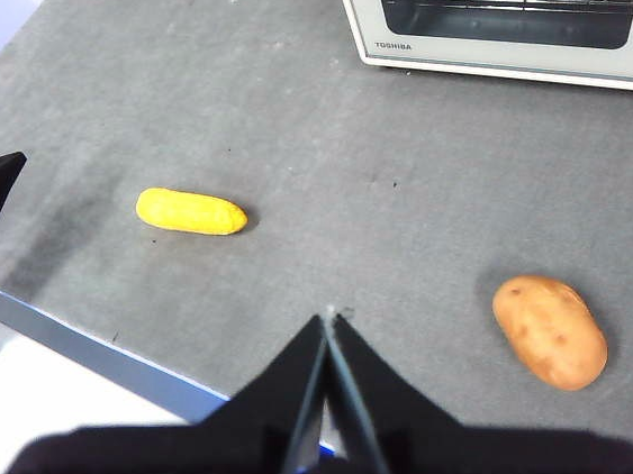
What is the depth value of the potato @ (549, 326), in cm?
36.0
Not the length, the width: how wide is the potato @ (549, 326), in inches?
2.3
